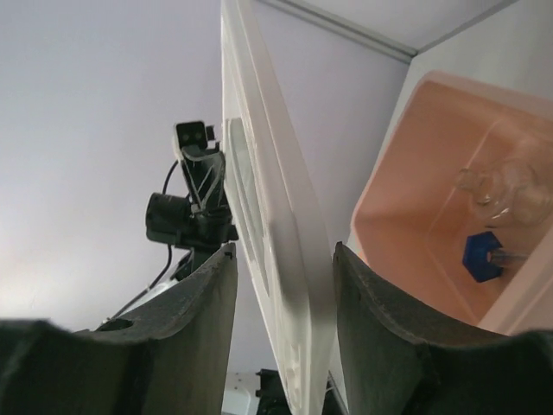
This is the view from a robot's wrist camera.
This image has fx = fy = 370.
Query: Say the depth of the blue cap at <486, 256>. Give it in meters.
Result: 0.380
Query: what depth is the spot at pixel <431, 46> at
Give it in meters.
Result: 0.804
Query: What is the Euclidean distance between the blue cap at <486, 256> and the spot at pixel <212, 290>? Give it in meters.
Result: 0.369
